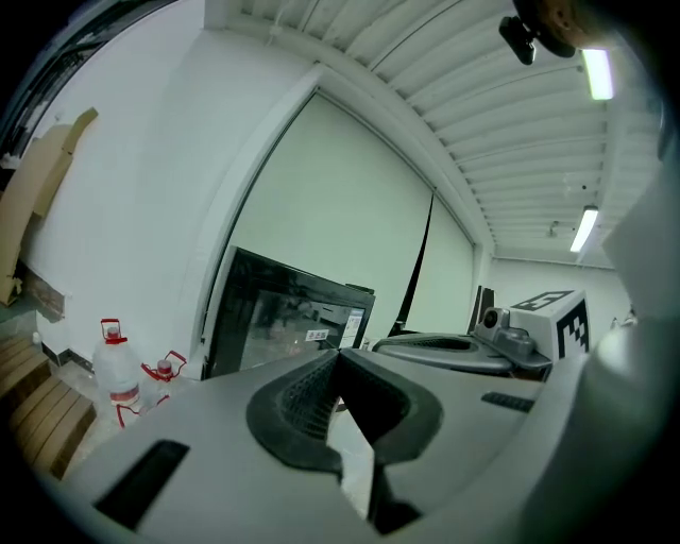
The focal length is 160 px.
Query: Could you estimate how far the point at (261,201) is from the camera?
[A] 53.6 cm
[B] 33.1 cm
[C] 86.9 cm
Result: [C] 86.9 cm
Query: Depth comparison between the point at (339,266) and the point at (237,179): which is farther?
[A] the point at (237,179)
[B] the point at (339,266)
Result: [B] the point at (339,266)
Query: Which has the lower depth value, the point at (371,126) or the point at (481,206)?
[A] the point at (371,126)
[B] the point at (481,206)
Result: [A] the point at (371,126)
